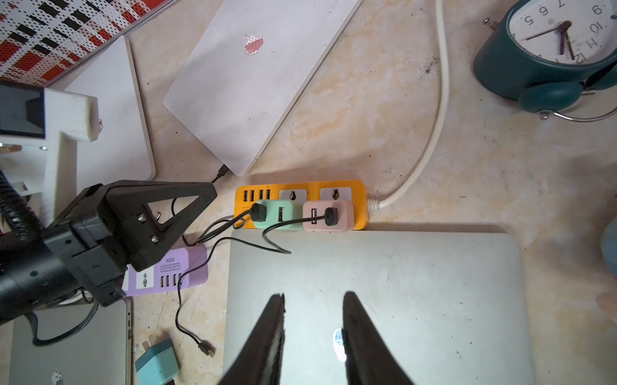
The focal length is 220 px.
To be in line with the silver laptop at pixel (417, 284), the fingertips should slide four inches right.
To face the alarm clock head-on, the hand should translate seven inches right and three inches up.
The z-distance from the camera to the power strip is nine inches.
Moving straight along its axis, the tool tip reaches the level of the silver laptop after three inches.
